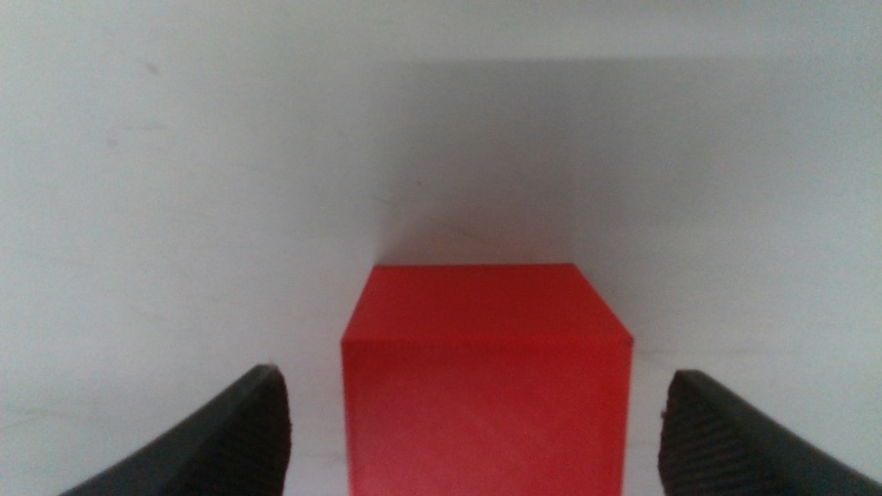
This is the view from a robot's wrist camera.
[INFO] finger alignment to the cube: right by 0.1cm and up by 1.7cm
